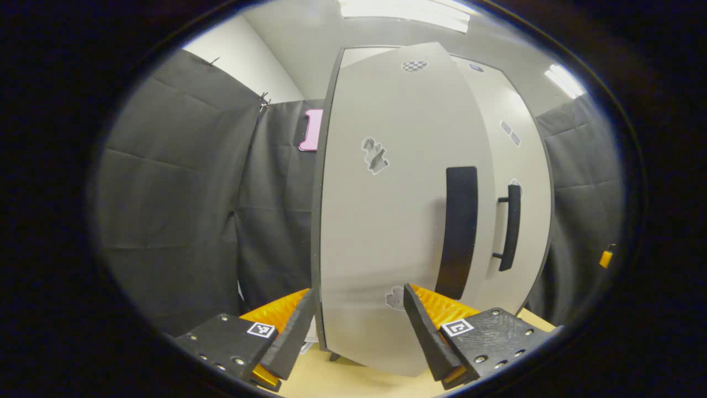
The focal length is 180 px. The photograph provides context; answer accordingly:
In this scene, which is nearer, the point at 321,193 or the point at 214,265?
the point at 321,193

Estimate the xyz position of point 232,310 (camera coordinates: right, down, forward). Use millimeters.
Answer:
(-684, 683, 632)

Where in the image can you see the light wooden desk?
(342, 381)

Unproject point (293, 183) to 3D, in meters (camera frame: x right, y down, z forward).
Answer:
(-0.314, -0.117, 0.868)

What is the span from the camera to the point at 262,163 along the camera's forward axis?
0.862 meters

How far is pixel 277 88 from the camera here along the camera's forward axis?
1.221 meters

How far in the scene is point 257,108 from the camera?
880 millimetres

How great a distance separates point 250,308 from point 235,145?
1.142 meters

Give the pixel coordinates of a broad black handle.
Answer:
(461, 232)

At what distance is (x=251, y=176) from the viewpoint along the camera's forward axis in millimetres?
853

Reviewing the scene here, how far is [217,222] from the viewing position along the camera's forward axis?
687mm

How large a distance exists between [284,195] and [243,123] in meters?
0.578

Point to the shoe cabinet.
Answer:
[397,221]

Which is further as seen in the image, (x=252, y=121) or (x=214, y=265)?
(x=252, y=121)

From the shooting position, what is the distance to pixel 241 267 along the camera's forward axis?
80.6 cm

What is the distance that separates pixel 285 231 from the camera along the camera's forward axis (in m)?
0.848

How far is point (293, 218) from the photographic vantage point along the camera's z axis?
85.6 cm

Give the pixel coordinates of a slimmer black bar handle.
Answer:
[511,226]

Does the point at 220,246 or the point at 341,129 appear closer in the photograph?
the point at 341,129

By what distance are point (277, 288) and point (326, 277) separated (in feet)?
2.606

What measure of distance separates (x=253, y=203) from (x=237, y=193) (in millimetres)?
125
